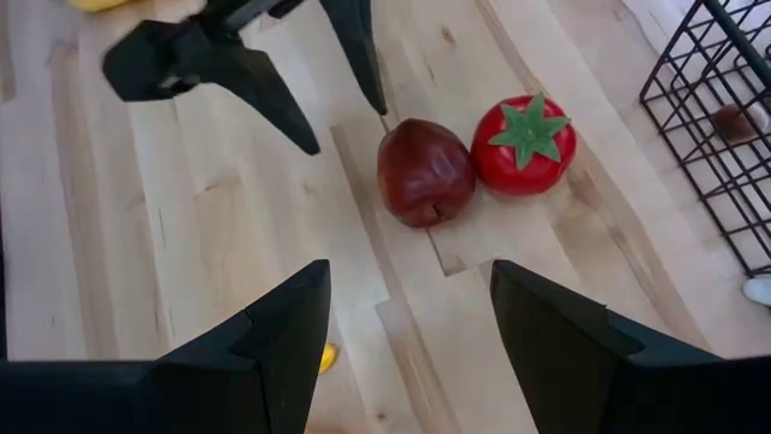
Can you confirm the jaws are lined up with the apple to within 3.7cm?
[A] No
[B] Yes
[B] Yes
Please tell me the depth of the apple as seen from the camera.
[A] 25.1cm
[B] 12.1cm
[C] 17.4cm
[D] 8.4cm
[A] 25.1cm
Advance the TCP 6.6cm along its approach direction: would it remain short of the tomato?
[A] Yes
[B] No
[A] Yes
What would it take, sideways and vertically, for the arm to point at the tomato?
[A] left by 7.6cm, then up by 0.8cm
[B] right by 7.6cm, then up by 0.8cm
[B] right by 7.6cm, then up by 0.8cm
